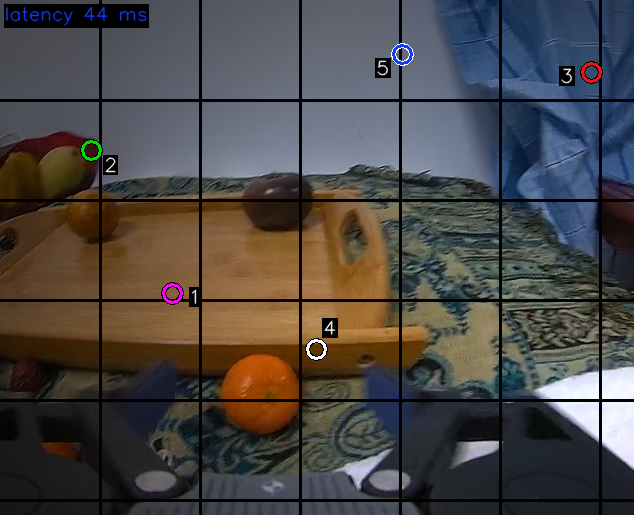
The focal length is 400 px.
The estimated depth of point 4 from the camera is one hundred ninety-one millimetres.
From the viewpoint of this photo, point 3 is five hundred fifty millimetres away.
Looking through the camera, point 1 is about two hundred sixty-five millimetres away.
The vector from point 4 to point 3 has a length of seven hundred thirty-three millimetres.
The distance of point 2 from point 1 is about four hundred seventy-two millimetres.
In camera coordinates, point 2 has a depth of five hundred eighty-five millimetres.
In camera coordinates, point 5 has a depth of six hundred ninety-six millimetres.
